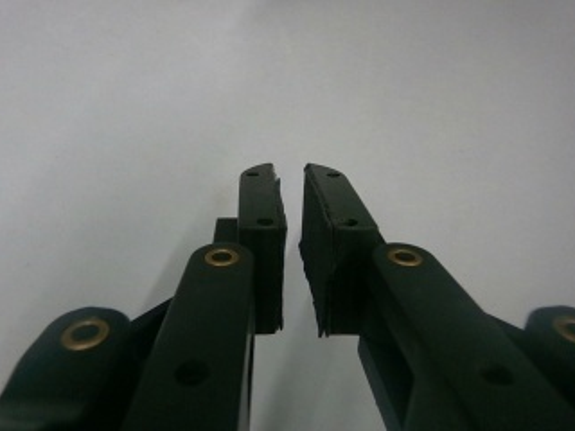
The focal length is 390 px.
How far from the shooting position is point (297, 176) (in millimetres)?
144

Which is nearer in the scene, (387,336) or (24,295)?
(387,336)

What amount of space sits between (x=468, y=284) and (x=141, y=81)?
0.468ft

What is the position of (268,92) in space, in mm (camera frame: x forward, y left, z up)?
(158, 8, 50)

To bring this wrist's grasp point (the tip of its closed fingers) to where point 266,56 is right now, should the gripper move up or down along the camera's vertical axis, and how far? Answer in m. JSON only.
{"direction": "up", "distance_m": 0.063}

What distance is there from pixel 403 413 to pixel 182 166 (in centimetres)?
10.5

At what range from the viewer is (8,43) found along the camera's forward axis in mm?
146

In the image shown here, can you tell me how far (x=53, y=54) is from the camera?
147 millimetres

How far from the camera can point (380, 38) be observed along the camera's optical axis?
18.0 cm

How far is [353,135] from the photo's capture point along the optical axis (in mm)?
156

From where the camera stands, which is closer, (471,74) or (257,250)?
(257,250)

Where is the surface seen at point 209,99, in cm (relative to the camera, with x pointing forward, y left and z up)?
(15.1, 3.1, 4.5)

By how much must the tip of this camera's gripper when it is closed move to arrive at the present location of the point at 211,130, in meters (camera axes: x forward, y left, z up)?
(0.038, 0.027, 0.028)

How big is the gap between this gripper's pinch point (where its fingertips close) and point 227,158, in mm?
43

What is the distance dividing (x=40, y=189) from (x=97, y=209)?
0.82 inches

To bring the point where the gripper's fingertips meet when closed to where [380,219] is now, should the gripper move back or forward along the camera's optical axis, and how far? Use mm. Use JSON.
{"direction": "forward", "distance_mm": 36}

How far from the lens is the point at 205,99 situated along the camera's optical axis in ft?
0.49

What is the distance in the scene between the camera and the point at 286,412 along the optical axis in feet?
0.37

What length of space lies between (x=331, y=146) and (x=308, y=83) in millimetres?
31

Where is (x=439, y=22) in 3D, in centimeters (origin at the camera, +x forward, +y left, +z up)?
(19.2, -7.3, 9.3)

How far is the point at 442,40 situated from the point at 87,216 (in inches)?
6.83

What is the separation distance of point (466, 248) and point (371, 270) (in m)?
0.08

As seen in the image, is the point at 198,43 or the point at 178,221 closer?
the point at 178,221

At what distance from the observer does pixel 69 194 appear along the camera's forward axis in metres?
0.13

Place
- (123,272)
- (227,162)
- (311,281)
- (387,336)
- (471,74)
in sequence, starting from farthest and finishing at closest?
(471,74) > (227,162) > (123,272) > (311,281) > (387,336)

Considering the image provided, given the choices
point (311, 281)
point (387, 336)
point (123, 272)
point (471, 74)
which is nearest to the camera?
point (387, 336)

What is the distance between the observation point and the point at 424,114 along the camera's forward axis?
167mm
